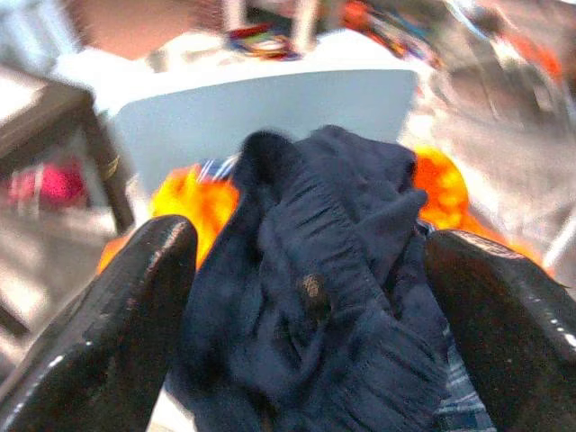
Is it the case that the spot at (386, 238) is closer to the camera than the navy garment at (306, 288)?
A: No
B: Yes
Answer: A
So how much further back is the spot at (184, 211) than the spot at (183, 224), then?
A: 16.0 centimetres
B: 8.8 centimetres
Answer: A
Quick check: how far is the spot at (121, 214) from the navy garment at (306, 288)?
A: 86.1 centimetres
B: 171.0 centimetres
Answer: A
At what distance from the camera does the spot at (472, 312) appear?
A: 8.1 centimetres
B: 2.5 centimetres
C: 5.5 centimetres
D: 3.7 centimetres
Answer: A
